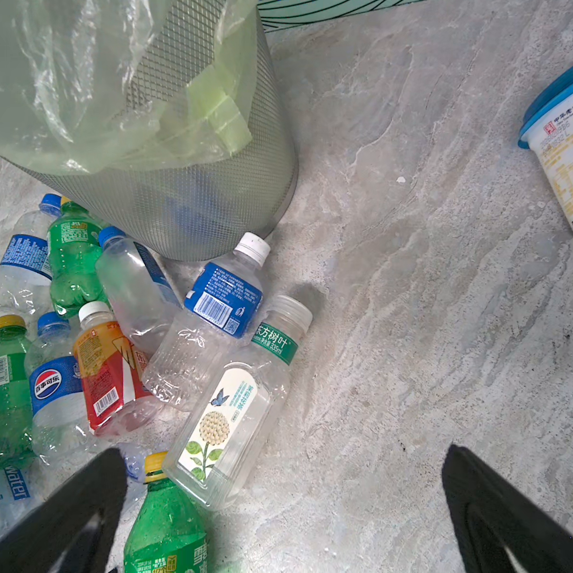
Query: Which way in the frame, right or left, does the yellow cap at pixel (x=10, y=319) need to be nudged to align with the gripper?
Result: Right.
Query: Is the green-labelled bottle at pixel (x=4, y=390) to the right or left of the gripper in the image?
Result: Left.
